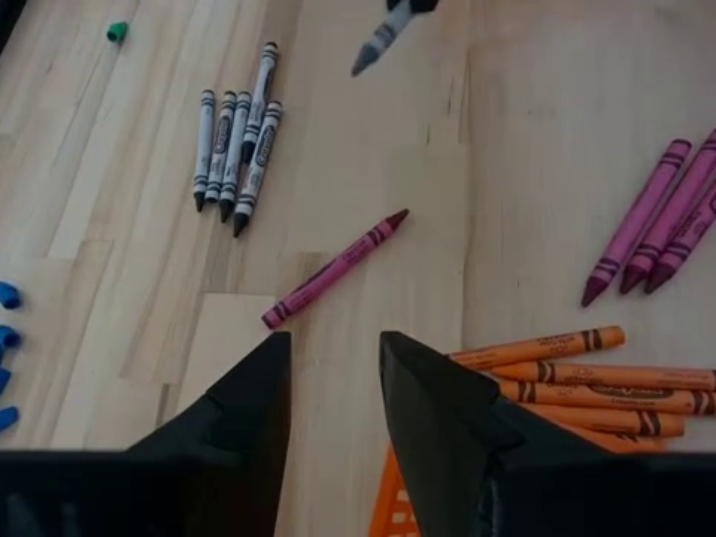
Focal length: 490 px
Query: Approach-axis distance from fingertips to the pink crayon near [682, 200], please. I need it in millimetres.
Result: Around 110 mm forward.
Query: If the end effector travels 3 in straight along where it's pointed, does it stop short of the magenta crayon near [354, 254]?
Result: yes
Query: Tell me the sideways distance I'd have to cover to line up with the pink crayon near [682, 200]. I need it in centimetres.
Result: Roughly 15.6 cm right for the pink crayon near [682, 200].
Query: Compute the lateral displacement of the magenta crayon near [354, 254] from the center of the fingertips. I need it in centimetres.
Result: Just about 1.7 cm right.
